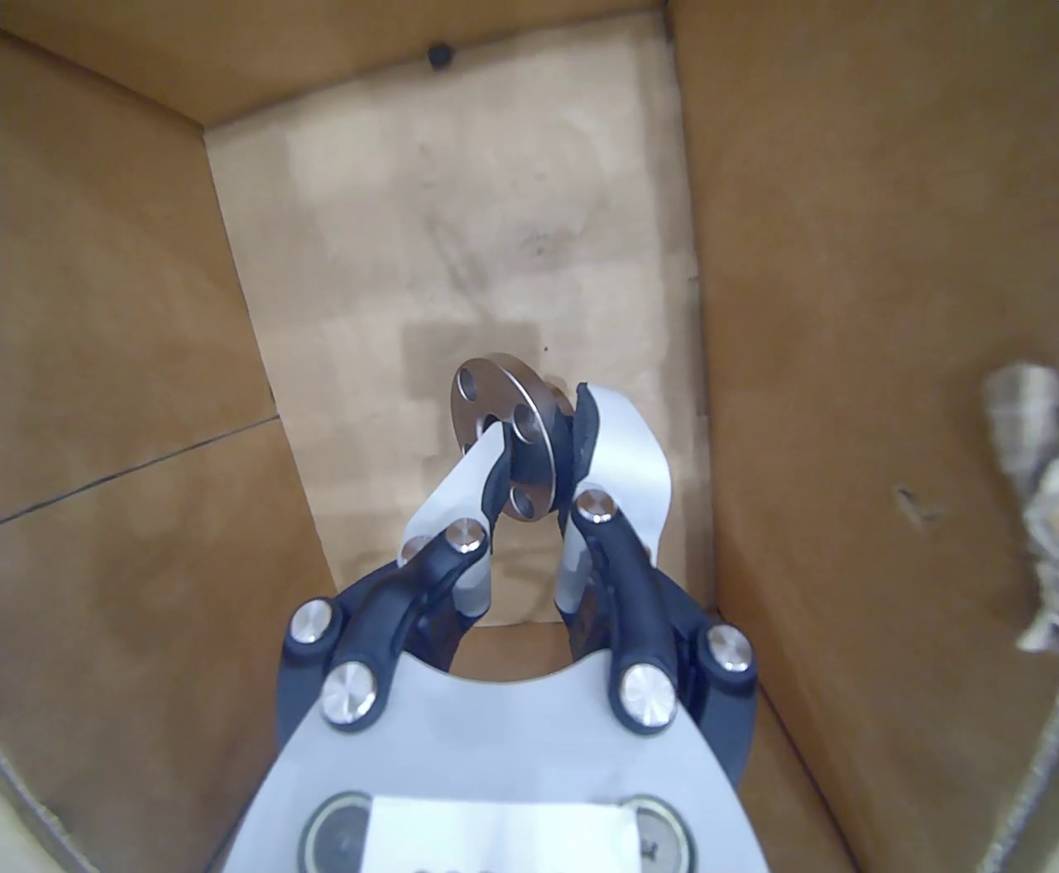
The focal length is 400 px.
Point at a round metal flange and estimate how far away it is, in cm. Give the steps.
Location: (494, 389)
Opposite edges: (499, 353), (522, 520)
Size in the image = sqrt((522 - 499)**2 + (520 - 353)**2) = 169 px
Real size ~ 5.8 cm
Depth = focal length * real size / size in the image = 400 * 5.8 / 169 = 13.7 cm
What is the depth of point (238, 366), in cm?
18.8
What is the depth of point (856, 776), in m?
0.10
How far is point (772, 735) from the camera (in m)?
0.14
